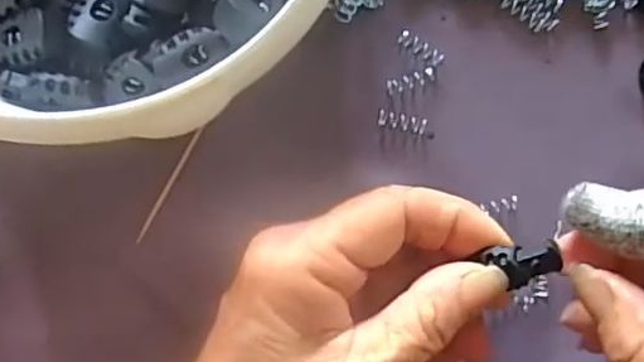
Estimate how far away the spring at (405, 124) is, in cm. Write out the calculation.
Edge pixels: (377, 119), (433, 134)
True span ≈ 2.2 cm
Span in the image = √((433 − 377)² + (134 − 119)²) = 58 px
Focal length ≈ 710 px
Depth = focal length × true span / span in the image = 710 × 2.2 / 58 = 26.9 cm
